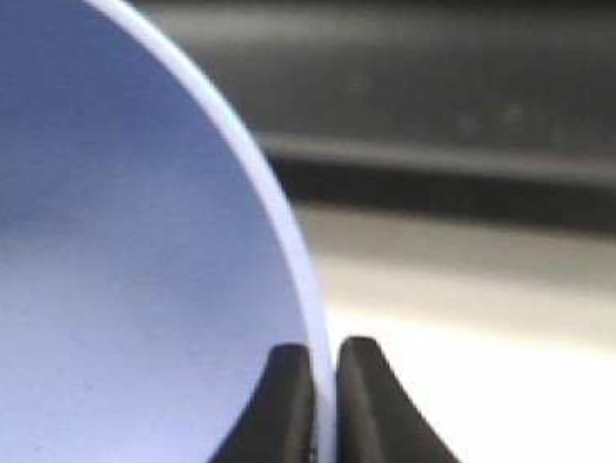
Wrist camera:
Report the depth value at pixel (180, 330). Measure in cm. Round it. about 16 centimetres
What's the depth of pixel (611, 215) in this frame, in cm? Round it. about 32 centimetres
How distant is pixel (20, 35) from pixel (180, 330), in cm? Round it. about 6 centimetres
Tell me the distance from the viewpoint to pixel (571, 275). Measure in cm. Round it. about 35 centimetres
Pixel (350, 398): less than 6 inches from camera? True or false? true
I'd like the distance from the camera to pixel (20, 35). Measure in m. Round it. about 0.14 metres
